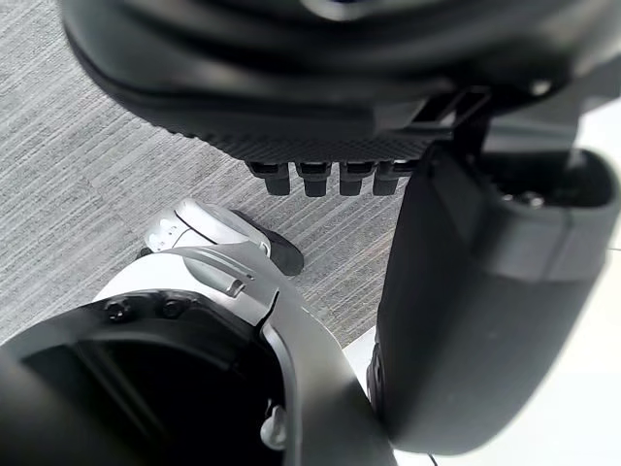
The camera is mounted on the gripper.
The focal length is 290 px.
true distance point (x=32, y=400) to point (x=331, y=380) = 7.1 cm
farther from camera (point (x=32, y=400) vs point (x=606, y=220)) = point (x=32, y=400)
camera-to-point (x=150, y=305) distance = 11.6 cm
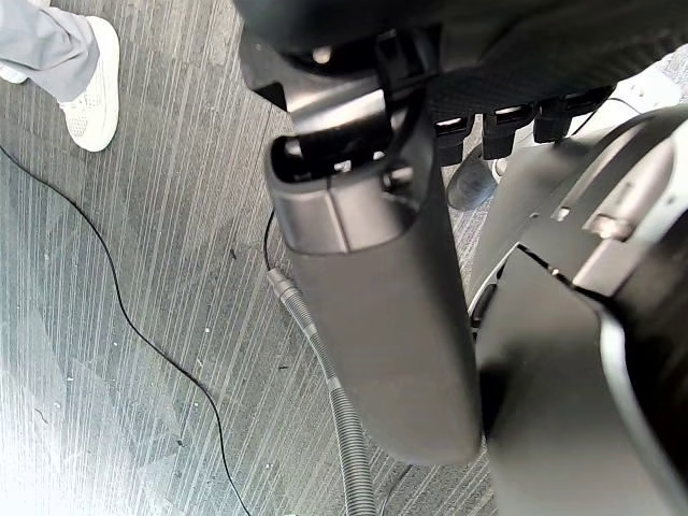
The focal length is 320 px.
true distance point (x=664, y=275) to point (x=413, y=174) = 8.1 cm
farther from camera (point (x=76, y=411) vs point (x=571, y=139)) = point (x=76, y=411)
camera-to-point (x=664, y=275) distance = 8.1 cm
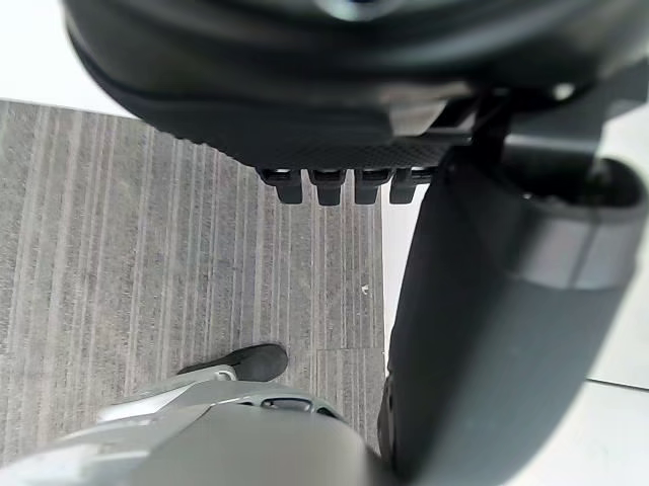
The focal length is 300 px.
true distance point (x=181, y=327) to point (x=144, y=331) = 5.7 cm
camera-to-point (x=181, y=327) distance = 53.3 cm
